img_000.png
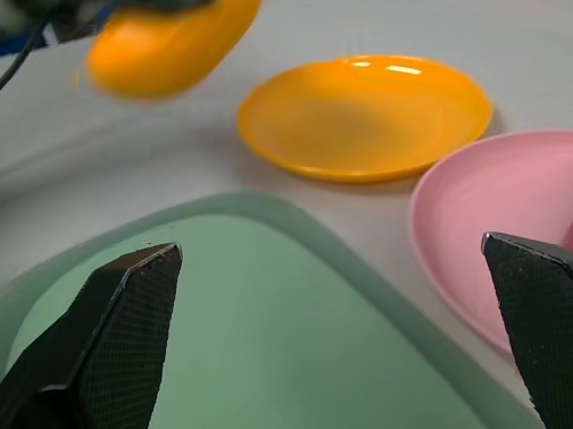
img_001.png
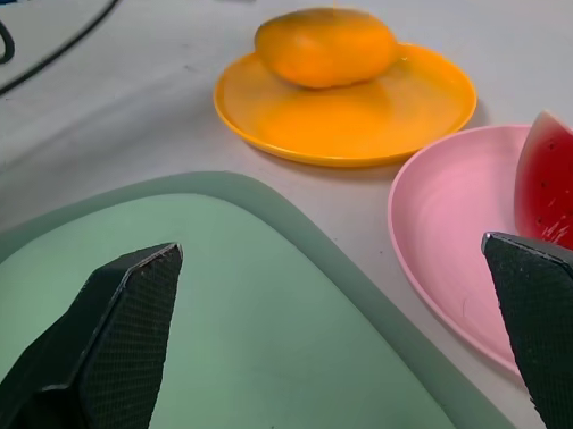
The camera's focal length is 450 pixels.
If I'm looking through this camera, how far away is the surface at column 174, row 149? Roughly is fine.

32 cm

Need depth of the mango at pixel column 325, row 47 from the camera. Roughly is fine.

33 cm

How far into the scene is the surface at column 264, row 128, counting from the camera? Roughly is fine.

34 cm

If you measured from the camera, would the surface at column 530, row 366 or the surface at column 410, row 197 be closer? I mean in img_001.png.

The surface at column 530, row 366

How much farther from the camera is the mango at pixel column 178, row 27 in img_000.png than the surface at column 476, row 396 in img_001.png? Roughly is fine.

5 cm

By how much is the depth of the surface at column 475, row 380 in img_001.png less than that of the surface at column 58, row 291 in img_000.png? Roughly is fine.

7 cm

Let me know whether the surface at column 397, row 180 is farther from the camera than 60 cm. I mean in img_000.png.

No

